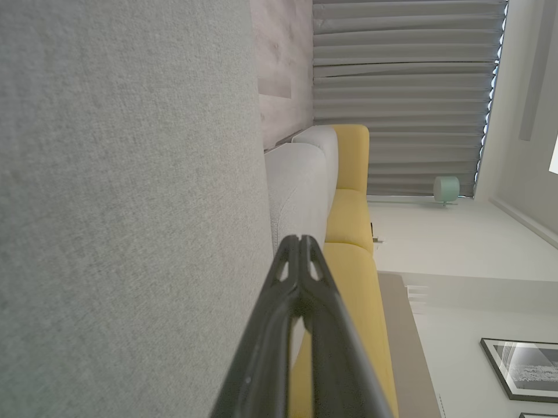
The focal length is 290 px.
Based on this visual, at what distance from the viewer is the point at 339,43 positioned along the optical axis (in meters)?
3.162

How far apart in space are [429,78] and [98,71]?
367.9cm

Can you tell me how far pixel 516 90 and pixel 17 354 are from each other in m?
4.014

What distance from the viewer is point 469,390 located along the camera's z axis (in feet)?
4.211

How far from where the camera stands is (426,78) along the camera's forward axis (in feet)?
10.036

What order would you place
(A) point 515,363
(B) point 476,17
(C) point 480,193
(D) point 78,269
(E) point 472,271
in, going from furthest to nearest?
(C) point 480,193 > (B) point 476,17 > (E) point 472,271 > (A) point 515,363 > (D) point 78,269

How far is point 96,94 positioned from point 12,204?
0.057 meters

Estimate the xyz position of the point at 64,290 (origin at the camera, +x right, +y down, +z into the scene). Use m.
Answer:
(-0.084, 0.032, 0.113)

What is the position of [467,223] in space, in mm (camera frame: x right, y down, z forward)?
(1840, 137, 2636)

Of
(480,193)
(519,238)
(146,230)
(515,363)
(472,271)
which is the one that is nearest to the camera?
(146,230)

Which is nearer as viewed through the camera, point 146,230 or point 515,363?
point 146,230

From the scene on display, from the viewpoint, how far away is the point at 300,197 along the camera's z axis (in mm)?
811

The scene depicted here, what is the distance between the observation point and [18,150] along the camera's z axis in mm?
98

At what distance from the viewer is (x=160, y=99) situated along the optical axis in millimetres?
165

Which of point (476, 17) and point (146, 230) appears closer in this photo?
point (146, 230)

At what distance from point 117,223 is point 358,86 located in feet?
11.693

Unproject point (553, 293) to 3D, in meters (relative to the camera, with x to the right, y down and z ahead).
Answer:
(1.825, 0.560, 1.686)

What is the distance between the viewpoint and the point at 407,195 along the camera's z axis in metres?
3.506

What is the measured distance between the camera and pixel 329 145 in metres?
2.016

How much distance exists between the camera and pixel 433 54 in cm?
297.8

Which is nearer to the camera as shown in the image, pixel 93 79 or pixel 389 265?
pixel 93 79

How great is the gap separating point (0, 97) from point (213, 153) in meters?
0.136

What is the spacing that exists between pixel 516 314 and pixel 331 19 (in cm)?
327.2
